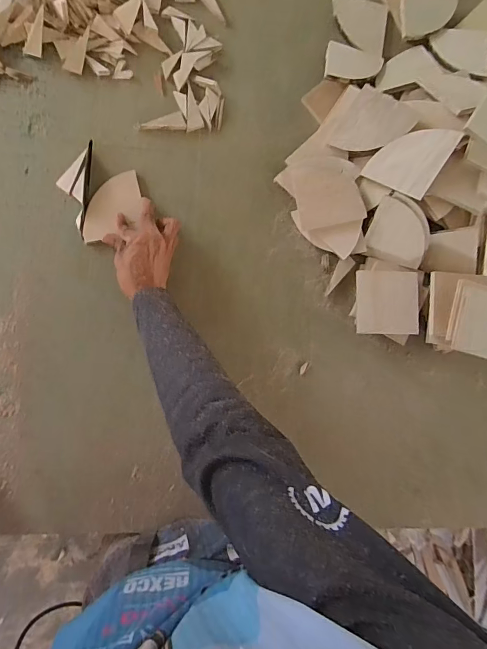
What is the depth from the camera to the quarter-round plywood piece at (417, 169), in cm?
58.0
